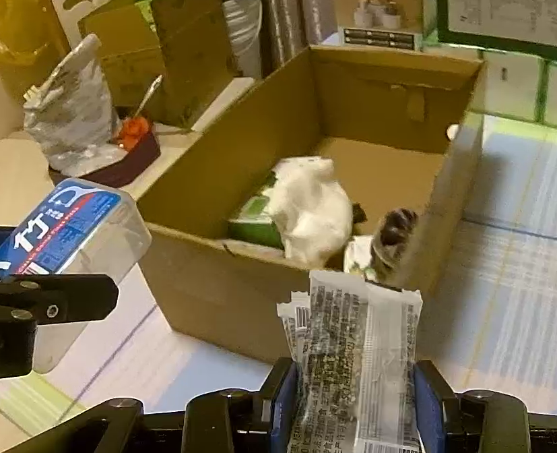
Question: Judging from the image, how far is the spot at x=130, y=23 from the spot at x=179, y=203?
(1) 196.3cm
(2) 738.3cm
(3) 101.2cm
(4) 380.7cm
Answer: 3

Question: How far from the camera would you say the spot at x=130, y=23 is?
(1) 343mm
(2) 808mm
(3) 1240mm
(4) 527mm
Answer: 3

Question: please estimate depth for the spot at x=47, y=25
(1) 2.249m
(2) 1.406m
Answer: 2

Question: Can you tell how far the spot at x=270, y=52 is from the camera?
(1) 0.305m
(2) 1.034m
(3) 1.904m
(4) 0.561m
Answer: 3

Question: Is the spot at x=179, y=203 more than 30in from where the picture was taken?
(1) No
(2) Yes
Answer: 1

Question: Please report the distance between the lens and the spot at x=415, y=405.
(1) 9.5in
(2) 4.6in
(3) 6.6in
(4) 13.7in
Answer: 2

